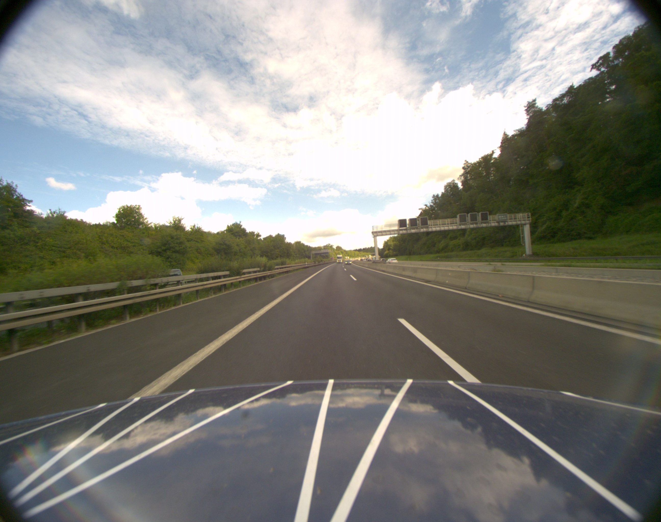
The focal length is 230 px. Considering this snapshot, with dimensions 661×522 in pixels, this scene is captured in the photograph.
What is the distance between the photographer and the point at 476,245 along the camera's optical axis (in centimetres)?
7397

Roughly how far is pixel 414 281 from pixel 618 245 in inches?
1440

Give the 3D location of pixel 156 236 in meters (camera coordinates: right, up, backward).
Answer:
(-31.88, 4.83, -42.12)

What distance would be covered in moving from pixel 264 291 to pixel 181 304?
406 centimetres

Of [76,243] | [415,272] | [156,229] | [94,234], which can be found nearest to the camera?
[415,272]

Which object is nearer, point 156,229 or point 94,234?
point 94,234

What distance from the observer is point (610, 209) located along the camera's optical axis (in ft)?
131

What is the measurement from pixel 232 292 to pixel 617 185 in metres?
63.6

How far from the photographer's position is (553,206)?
49.3 m

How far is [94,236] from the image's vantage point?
3299 cm

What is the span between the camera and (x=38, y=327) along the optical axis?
5026 mm

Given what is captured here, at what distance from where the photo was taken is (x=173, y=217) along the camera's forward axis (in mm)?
50353

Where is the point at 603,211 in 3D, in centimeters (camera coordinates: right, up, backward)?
(4769, 908, -4070)

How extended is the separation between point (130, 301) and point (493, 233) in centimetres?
8126

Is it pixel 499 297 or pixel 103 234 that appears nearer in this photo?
pixel 499 297

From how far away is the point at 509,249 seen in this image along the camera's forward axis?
49754 millimetres

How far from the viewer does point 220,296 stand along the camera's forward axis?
41.3ft

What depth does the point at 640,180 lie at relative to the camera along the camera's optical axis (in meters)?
38.4

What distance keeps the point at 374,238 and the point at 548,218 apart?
41.0m

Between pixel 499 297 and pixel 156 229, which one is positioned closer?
pixel 499 297

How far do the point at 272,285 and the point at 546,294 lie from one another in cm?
1416

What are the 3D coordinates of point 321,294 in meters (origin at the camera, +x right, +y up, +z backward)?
(-0.51, -1.52, -11.45)

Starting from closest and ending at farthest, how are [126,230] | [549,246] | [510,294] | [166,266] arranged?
[510,294] → [166,266] → [126,230] → [549,246]
